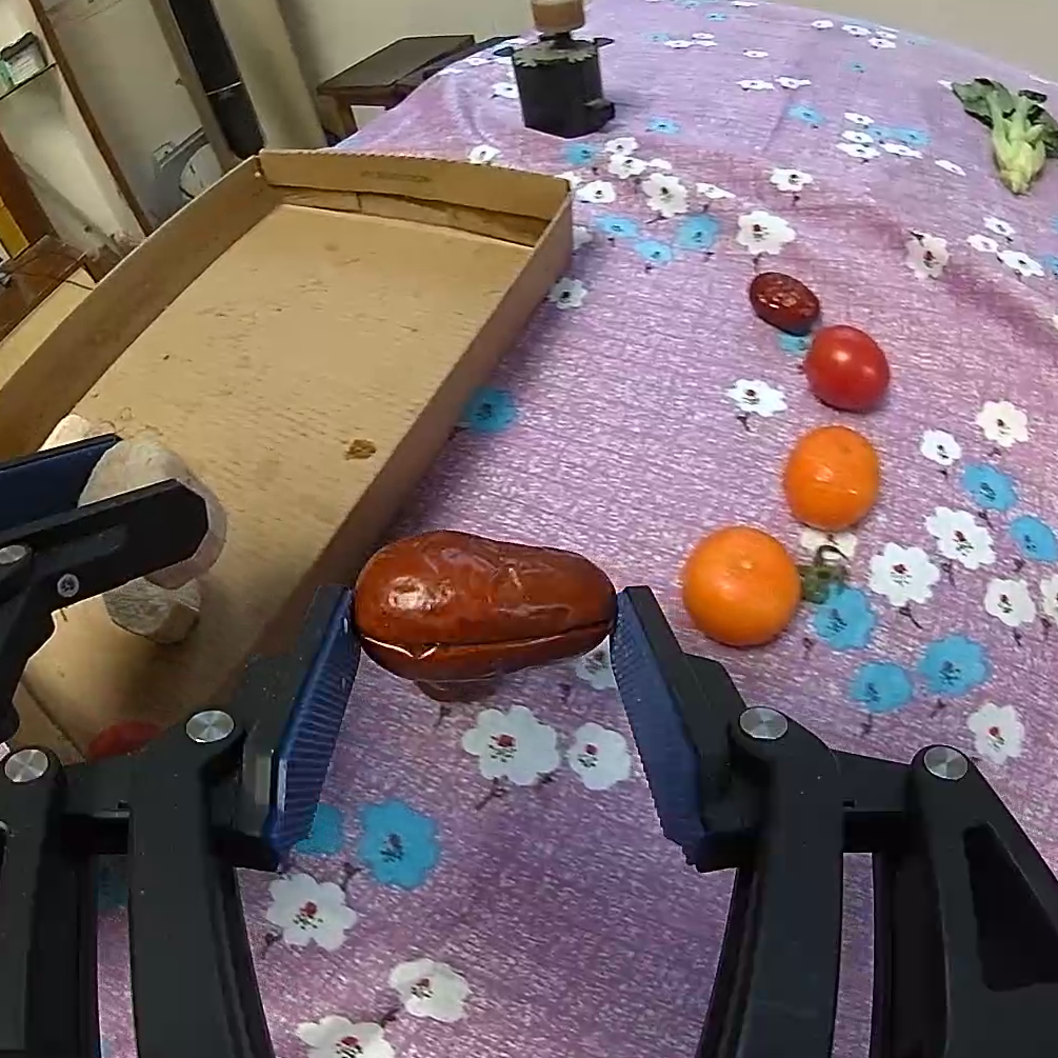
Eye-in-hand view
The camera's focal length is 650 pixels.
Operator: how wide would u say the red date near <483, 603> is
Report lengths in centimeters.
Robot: Something like 2.7 centimeters.
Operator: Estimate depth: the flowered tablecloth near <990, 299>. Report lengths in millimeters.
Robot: Depth: 212 millimeters.
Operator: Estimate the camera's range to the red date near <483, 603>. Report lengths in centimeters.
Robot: 10.8 centimeters or so.
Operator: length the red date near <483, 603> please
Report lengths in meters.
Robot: I'd say 0.045 meters.
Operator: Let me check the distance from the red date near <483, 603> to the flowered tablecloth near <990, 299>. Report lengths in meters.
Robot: Around 0.258 meters.
